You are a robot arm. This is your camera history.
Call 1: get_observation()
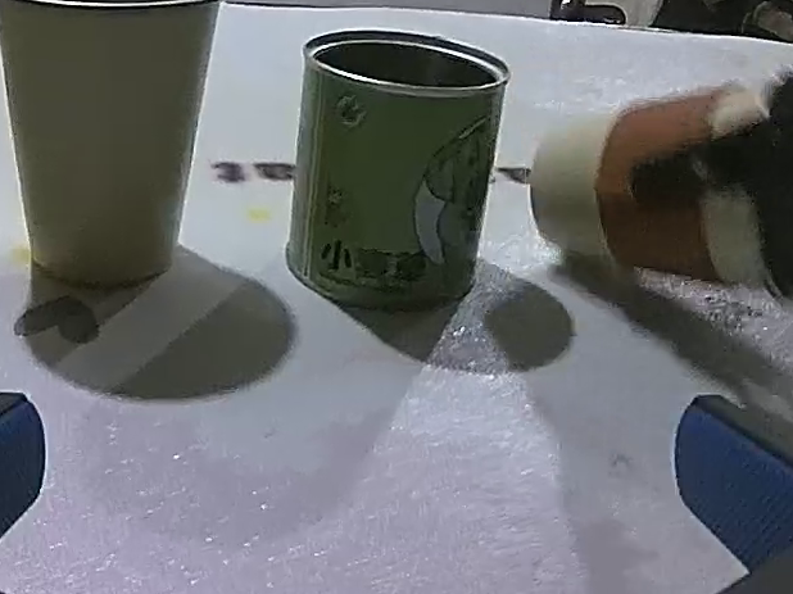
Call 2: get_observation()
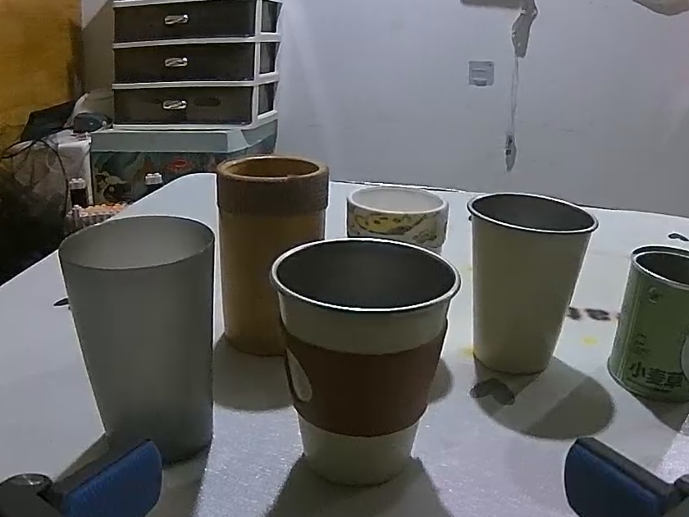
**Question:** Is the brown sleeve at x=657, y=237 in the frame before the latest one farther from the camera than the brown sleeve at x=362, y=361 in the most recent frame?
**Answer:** Yes

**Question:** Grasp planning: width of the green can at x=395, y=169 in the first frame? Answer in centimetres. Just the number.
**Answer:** 6.9

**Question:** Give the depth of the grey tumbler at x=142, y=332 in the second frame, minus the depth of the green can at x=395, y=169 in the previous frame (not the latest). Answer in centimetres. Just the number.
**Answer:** -5.7

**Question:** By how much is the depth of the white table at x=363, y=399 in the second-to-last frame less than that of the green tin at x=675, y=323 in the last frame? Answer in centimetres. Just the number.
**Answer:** 6.0

